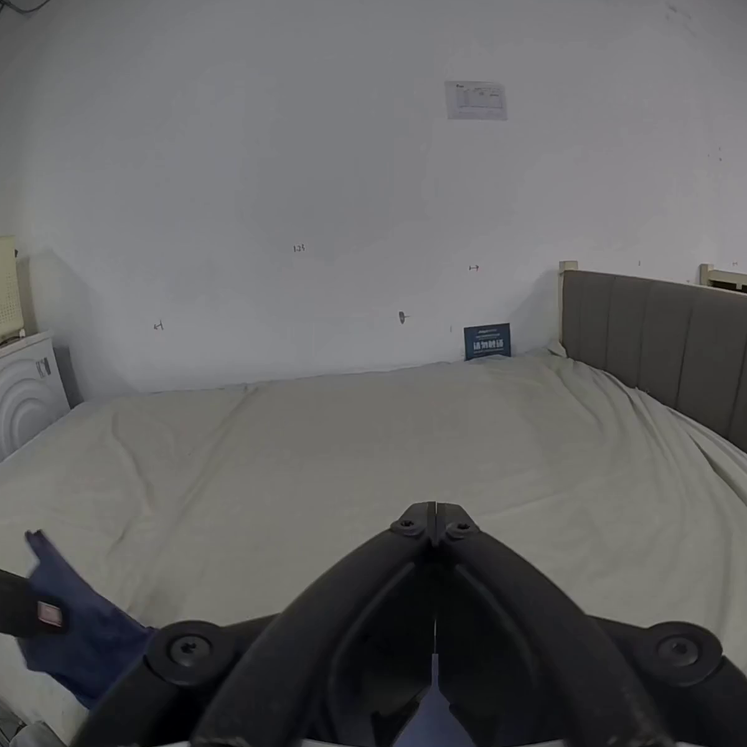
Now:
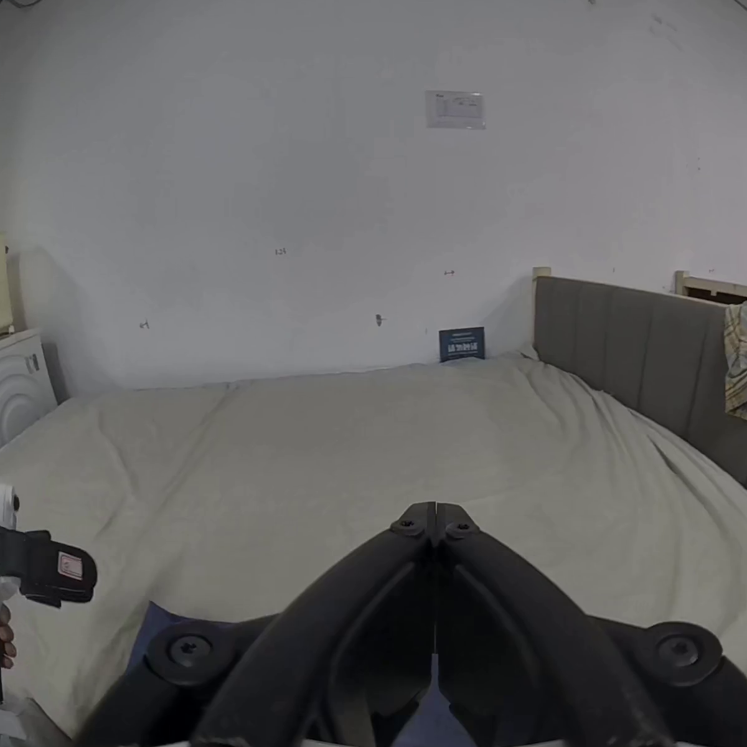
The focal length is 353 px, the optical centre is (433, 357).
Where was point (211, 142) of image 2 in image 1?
[224, 138]
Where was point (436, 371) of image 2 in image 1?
[462, 370]
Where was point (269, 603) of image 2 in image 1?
hidden
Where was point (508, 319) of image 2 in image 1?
[535, 315]
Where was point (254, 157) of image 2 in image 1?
[270, 152]
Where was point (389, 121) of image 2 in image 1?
[408, 113]
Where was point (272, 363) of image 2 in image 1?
[292, 364]
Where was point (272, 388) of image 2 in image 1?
[293, 389]
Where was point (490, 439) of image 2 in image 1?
[526, 441]
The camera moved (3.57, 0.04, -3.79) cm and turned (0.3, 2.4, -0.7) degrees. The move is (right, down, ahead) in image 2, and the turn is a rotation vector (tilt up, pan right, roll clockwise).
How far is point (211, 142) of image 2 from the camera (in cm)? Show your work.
In image 1: (224, 138)
Lens distortion: too large to triangulate
Estimated depth ≈ 99.1 cm
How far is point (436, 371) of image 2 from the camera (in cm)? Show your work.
In image 1: (462, 370)
Lens distortion: small
With the camera's turn undone = (462, 370) rotated by (-0.3, -2.4, 0.7) degrees = (447, 372)
Shift in x = 447 - 436 = 11 px
Pixels from centre = 447 - 433 = 14 px
Depth = (focal length · move right - pixels from centre · move ahead) / shift = (353 · 3.57 - 14 · (-3.79)) / 11 = (1260.21 - (-53.06)) / 11 = 1313.27 / 11 = 119.4 cm
